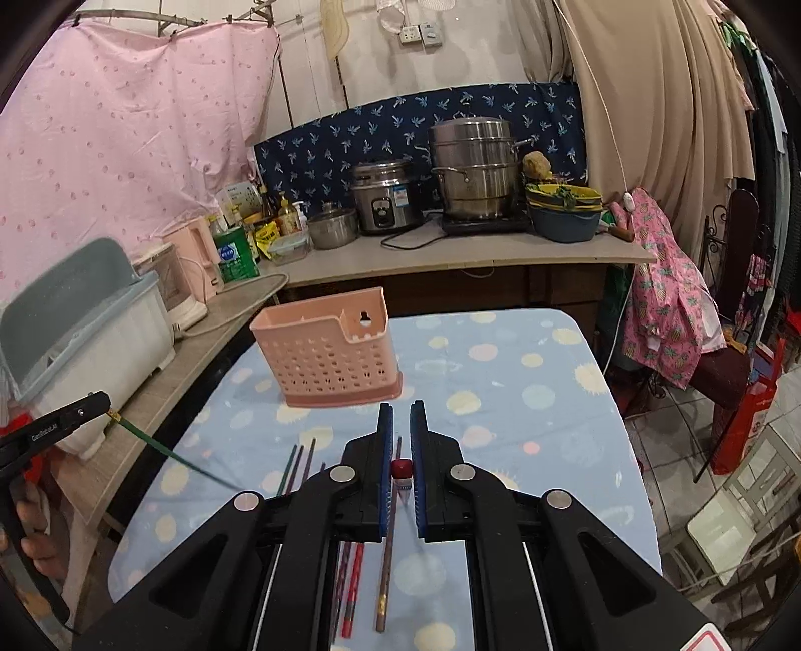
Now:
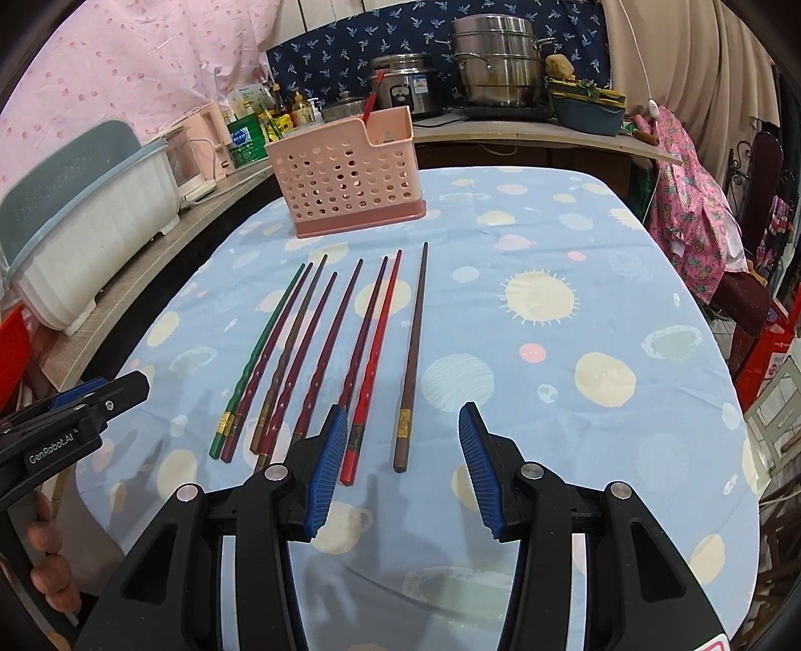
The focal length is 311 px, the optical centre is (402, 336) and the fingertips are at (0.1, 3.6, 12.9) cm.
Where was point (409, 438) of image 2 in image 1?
[385, 614]
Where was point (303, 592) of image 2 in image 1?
out of view
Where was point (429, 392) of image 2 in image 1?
[400, 583]
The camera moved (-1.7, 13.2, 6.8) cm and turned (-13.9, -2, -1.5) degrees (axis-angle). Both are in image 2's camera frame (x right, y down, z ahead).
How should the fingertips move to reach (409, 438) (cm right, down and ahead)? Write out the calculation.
In image 1: (385, 614)
Lens distortion: too large to triangulate
Depth ≈ 18.2 cm
Right of the camera ≈ 0.4 cm
Down from the camera ≈ 6.2 cm
From the fingertips = (right, down, depth) - fingertips = (0.4, 6.2, 18.2) - (0.1, 3.6, 12.9) = (0.3, 2.6, 5.3) cm
Between the fingers? no
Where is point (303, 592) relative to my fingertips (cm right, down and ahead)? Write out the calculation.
In image 1: out of view, so can't triangulate
Depth ≈ 12.2 cm
Right of the camera ≈ -5.5 cm
Down from the camera ≈ 14.2 cm
From the fingertips = (right, down, depth) - fingertips = (-5.5, 14.2, 12.2) - (0.1, 3.6, 12.9) = (-5.6, 10.6, -0.7) cm
Between the fingers? no
